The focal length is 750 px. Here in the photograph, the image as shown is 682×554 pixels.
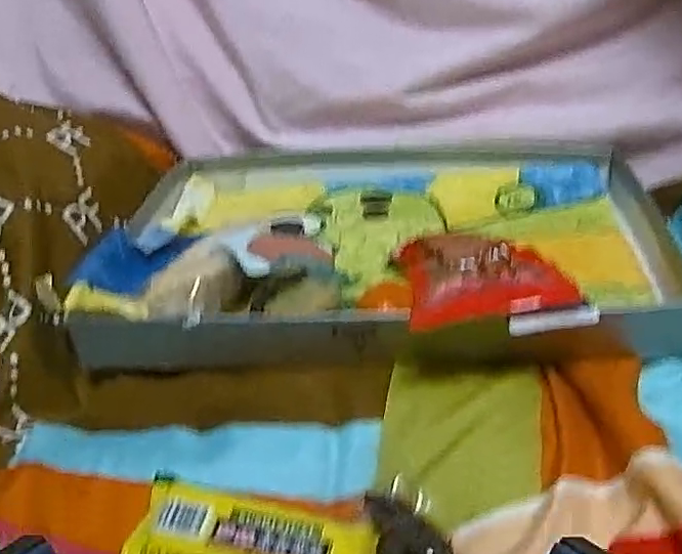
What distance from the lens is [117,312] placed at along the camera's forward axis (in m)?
0.40

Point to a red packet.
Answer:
[484,284]

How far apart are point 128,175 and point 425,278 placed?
0.25 m

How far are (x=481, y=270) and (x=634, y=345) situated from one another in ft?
0.29

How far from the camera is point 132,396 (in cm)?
40.9

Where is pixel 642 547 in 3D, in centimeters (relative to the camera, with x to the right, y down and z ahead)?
(12.6, 10.8, 28.2)

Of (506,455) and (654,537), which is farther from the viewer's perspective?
(506,455)

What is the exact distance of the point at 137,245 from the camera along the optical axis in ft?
1.63

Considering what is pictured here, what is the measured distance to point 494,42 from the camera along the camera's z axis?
1.870ft

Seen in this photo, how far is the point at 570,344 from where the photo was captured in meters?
0.37

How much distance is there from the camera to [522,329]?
0.34m

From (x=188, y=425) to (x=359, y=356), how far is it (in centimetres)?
9.5

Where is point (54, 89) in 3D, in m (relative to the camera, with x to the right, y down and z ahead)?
(-0.252, -0.172, 0.631)

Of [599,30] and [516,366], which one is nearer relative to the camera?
[516,366]

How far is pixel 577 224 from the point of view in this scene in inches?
20.46

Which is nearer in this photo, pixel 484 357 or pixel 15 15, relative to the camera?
pixel 484 357

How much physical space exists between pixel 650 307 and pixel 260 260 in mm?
209

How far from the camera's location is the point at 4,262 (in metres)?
0.43
